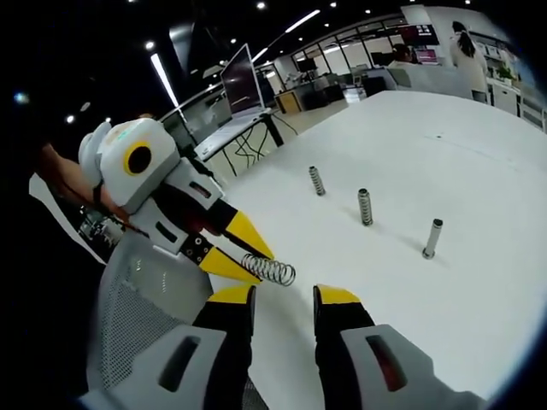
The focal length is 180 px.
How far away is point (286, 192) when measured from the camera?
392mm

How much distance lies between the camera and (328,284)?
0.20 m

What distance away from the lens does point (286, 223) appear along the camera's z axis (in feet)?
1.04

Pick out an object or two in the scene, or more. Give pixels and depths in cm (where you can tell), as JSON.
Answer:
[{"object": "white bench", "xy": [444, 154]}, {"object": "sprung neighbour", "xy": [365, 207], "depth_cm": 21.5}]

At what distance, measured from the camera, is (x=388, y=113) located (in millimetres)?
509

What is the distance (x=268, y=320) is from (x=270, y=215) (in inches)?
8.04

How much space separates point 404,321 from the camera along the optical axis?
0.12 metres

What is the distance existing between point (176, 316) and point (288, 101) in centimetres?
540.5

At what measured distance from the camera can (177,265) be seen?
294mm

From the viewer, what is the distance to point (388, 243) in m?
0.20

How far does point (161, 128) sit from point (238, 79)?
0.57 m

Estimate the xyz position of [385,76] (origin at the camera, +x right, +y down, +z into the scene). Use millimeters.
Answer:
(2409, -3062, 2817)

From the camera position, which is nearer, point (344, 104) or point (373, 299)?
point (373, 299)

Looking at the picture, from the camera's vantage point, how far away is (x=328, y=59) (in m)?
3.95

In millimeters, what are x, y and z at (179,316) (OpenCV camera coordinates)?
(-171, 182, 230)

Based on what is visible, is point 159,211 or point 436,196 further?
point 436,196

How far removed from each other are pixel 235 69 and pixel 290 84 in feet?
16.93

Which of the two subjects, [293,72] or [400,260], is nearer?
[400,260]
